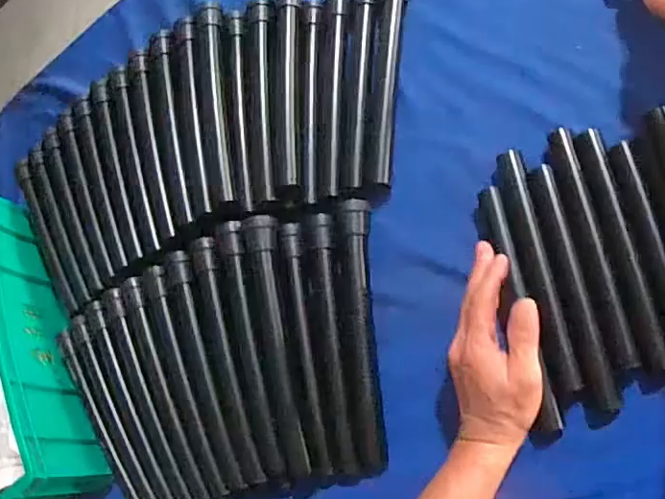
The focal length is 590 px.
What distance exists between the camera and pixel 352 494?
50.2 centimetres

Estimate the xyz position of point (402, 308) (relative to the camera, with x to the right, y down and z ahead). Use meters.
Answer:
(0.061, 0.053, 0.522)

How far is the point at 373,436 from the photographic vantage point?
515 mm

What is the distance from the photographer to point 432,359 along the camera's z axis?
502mm

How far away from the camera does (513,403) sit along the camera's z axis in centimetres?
40.9

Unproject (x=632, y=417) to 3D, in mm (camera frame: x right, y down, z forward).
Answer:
(232, 145, 419)

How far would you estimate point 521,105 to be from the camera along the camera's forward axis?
1.691 feet

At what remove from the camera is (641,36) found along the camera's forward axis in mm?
468

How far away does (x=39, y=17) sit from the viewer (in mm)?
1797

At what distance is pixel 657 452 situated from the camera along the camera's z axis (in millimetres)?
403

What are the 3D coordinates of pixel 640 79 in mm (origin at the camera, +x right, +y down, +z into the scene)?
(276, -151, 463)

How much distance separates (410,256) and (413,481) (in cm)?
20.4

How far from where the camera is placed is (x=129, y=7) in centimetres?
83.4
